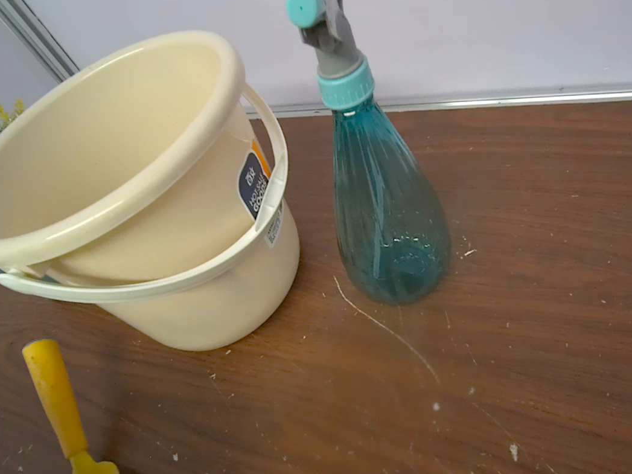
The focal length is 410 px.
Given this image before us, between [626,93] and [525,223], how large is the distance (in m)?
0.18

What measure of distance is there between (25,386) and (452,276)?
465 millimetres

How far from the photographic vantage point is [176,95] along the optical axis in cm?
38.7

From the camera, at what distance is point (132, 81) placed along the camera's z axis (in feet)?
1.27

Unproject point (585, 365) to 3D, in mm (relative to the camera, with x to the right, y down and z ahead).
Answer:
(194, 86, 266)

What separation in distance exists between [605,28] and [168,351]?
1.692ft

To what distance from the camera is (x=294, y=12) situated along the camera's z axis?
0.19 m

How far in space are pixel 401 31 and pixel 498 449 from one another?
0.41 meters

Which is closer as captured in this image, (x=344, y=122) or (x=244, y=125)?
(x=344, y=122)

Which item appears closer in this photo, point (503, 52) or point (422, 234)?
point (422, 234)

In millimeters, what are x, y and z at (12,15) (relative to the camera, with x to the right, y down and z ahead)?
(-449, -303, 690)

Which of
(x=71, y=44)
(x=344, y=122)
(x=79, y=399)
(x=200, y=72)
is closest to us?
(x=344, y=122)

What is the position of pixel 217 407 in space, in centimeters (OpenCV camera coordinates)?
(-8.4, 14.2, 35.2)

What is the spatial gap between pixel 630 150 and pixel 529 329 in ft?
0.70

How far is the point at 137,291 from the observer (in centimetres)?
26.8

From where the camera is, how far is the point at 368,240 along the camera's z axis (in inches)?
11.91

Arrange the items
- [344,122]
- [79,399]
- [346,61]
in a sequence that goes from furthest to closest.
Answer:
1. [79,399]
2. [344,122]
3. [346,61]

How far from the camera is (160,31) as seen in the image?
61.4 centimetres

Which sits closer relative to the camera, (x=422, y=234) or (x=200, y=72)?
(x=422, y=234)

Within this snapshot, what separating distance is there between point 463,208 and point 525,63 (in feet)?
0.55

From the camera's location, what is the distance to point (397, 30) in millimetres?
472

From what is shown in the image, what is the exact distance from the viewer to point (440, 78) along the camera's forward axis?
19.19 inches

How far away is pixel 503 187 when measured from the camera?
1.311 feet
